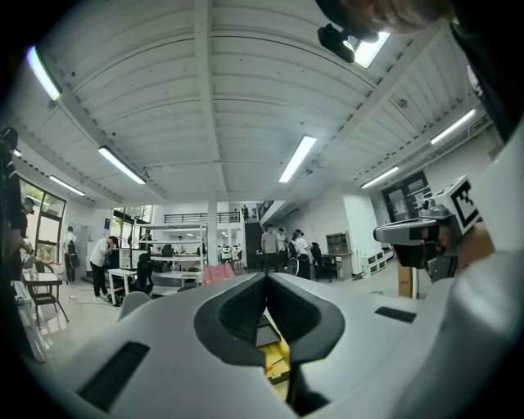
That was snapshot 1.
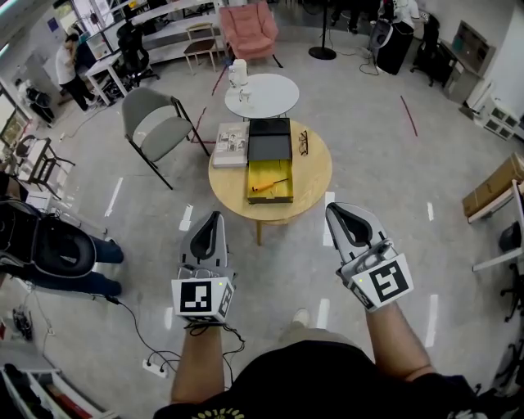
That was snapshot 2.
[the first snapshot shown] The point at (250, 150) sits 2.12 meters from the camera.
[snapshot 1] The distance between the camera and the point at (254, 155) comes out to 2.28 meters.
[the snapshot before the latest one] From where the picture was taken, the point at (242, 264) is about 5.02 meters away.
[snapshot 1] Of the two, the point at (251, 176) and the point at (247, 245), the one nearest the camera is the point at (251, 176).
